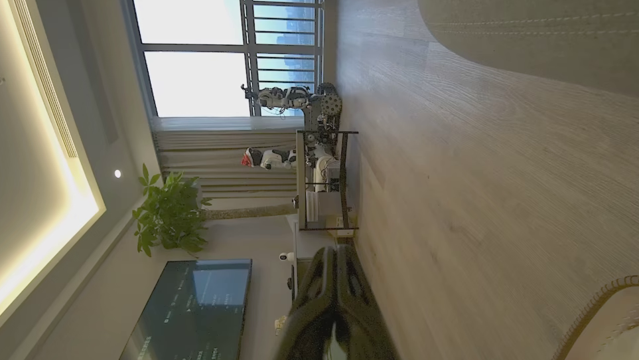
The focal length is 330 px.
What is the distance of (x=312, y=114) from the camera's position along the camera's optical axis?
3345 mm

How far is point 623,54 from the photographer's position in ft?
0.658

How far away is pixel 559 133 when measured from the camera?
0.590 metres

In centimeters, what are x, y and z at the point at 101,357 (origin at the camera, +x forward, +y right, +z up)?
(236.9, -161.0, -130.5)

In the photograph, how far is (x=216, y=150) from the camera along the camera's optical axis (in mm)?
3865

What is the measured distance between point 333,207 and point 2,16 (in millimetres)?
2933

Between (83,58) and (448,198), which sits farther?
(83,58)

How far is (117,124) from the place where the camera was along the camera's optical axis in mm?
3691

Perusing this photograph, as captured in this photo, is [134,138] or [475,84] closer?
[475,84]

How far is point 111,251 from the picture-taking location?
3.405 meters

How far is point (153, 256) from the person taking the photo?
3293 mm

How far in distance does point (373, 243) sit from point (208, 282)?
153.6cm

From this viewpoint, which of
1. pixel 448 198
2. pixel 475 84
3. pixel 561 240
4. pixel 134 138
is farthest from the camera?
pixel 134 138

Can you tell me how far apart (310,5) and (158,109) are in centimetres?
208.8

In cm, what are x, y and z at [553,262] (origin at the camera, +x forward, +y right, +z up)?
(60.4, 45.1, -15.9)

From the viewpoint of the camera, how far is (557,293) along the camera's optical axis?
1.944 feet

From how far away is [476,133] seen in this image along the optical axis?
0.872 m

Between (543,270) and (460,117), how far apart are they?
0.493 meters

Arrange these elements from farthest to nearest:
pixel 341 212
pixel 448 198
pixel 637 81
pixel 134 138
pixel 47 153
pixel 134 138
pixel 47 153
pixel 341 212
pixel 448 198
pixel 637 81

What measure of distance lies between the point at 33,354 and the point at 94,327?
16.20 inches

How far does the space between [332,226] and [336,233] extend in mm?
109

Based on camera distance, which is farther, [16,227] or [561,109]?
[16,227]

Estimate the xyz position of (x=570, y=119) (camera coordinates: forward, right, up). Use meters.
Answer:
(0.563, 0.442, 0.107)
